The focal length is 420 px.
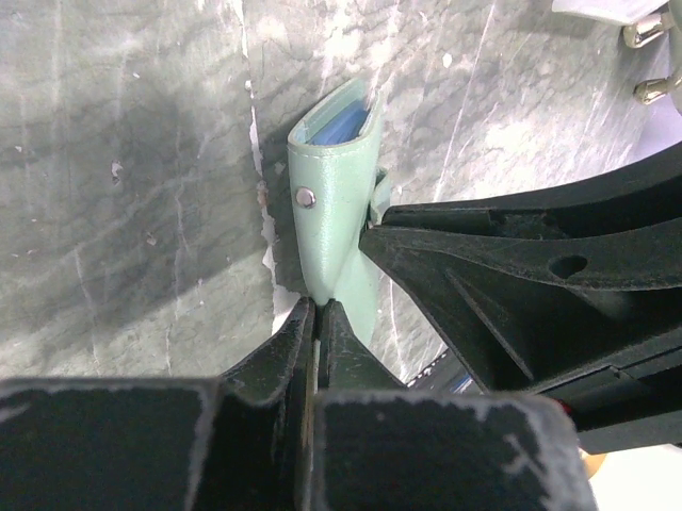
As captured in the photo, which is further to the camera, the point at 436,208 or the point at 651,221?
the point at 436,208

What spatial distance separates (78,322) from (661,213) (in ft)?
0.570

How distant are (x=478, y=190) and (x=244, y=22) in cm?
19.9

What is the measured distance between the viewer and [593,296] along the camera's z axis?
0.356ft

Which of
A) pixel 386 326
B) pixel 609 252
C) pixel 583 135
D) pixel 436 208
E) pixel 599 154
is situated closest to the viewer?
pixel 609 252

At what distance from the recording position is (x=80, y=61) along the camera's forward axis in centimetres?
10.5

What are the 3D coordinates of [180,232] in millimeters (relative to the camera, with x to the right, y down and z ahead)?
(-54, -9, 142)

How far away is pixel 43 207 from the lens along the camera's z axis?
0.111 meters

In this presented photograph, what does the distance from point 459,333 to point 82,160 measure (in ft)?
0.445

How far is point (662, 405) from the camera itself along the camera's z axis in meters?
0.110

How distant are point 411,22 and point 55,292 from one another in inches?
6.79

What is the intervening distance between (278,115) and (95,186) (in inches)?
2.62

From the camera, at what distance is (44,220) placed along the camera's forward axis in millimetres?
113

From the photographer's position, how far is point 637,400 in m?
0.116

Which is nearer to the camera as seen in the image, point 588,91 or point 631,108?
point 588,91

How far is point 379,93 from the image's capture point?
184 mm

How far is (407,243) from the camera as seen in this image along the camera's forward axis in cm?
14.8

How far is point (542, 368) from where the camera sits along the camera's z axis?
0.133 m

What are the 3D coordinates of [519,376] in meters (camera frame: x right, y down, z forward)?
(0.063, 0.041, 0.145)

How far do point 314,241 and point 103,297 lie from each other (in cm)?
7.0

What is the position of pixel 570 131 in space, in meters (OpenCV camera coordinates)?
(0.204, -0.112, 0.366)

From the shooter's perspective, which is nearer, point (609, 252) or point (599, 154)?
point (609, 252)

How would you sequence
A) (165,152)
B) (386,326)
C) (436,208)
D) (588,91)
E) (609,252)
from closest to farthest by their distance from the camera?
1. (609,252)
2. (165,152)
3. (436,208)
4. (386,326)
5. (588,91)
